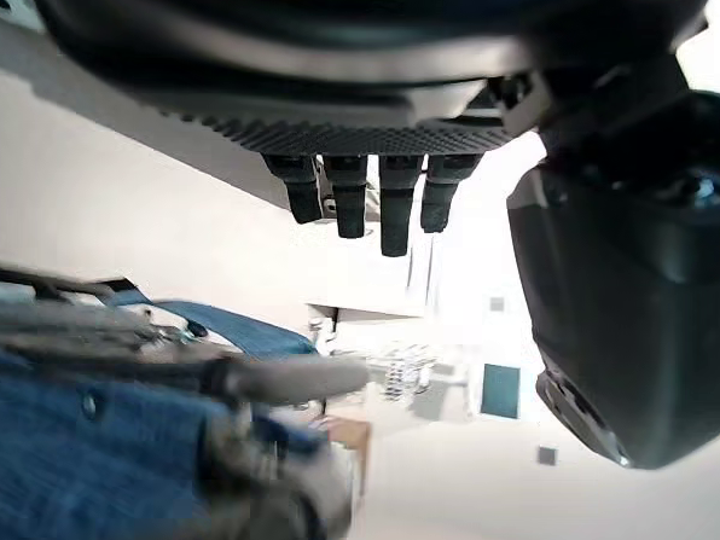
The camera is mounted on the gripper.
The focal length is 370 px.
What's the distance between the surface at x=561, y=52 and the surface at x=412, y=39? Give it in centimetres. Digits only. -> 2.0
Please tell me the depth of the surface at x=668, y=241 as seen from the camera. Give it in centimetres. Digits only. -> 4.8
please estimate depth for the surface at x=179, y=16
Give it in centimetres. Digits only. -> 4.7
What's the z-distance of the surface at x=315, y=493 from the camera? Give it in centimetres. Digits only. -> 12.9
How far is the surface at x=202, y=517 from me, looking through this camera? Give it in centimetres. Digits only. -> 10.4
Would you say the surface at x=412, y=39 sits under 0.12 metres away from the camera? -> yes
